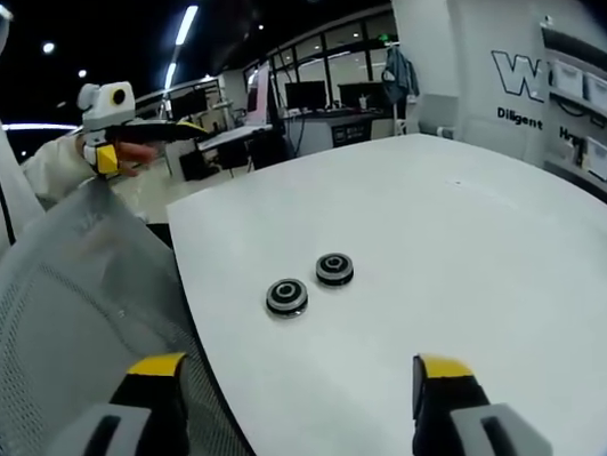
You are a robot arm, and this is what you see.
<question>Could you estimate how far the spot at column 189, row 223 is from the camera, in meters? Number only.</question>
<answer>0.47</answer>
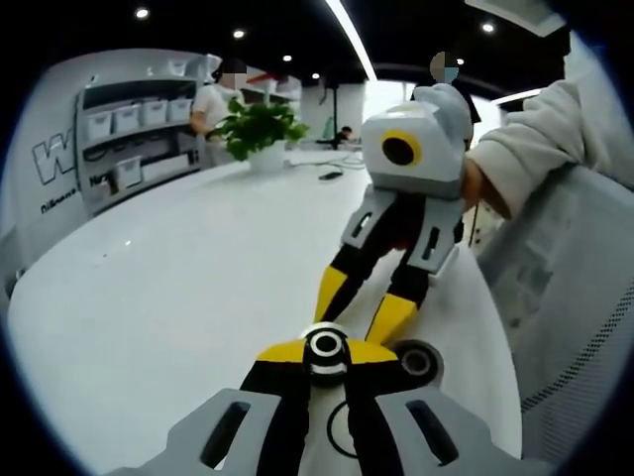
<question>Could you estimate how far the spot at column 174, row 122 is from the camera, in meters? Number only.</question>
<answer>1.46</answer>
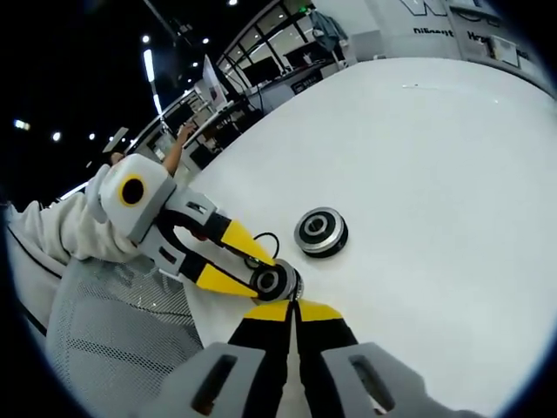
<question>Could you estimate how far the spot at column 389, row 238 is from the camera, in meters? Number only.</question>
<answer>0.13</answer>
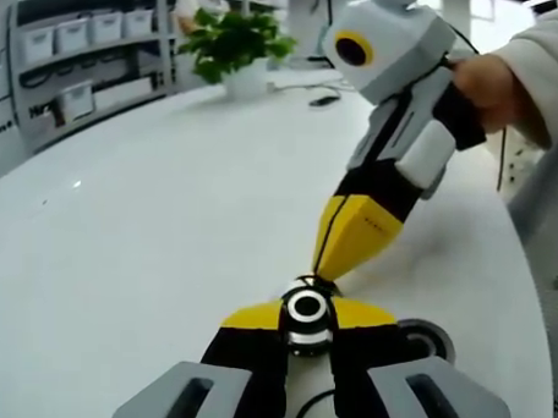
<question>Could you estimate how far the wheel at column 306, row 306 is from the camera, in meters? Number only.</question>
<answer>0.12</answer>
